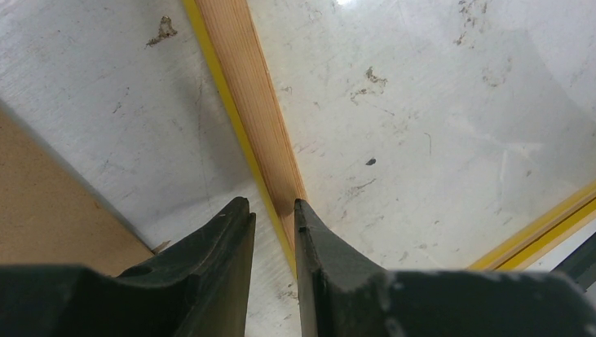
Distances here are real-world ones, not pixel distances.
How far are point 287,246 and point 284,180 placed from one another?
0.05 metres

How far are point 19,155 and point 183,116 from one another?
5.5cm

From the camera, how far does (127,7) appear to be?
10.9 cm

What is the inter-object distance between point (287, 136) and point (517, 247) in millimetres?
272

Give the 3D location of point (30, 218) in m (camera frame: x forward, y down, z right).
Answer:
(0.120, 0.018, -0.095)

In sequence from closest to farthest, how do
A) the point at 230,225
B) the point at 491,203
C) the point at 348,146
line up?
the point at 230,225, the point at 348,146, the point at 491,203

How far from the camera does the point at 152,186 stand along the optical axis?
140mm

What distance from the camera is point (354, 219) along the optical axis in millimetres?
207

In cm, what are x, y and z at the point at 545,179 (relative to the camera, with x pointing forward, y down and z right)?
(29.8, 0.9, 20.5)

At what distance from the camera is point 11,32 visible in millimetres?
98

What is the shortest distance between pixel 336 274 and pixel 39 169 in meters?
0.11

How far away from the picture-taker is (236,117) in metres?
0.14

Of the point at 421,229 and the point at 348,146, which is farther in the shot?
the point at 421,229

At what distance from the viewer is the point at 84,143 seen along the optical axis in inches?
4.77

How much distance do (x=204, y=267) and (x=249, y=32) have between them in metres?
0.09

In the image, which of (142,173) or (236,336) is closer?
(236,336)

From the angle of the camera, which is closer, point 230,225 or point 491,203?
point 230,225

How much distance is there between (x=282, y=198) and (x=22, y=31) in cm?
11.1

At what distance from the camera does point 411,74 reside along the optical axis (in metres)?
0.18

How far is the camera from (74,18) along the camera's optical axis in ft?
0.34

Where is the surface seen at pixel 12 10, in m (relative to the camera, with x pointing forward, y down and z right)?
(0.096, -0.045, -0.082)

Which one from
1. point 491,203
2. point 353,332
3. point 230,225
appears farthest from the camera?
point 491,203

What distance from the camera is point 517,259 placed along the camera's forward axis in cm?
31.9
